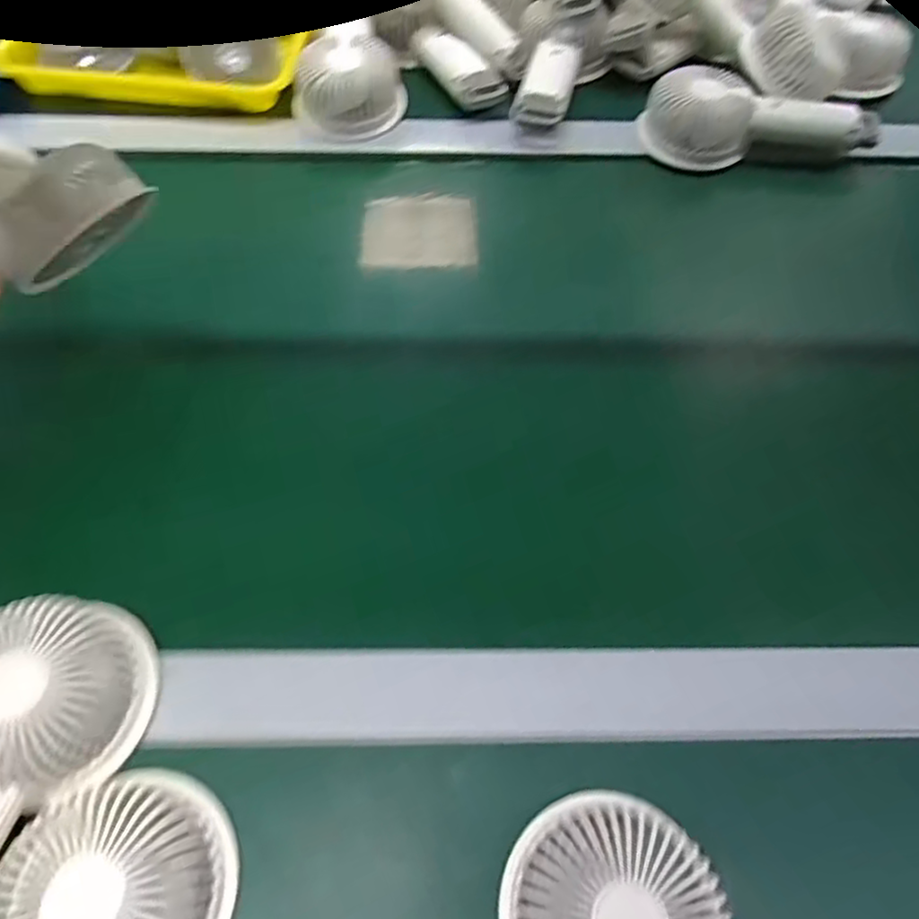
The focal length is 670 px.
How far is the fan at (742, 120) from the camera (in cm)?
53.0
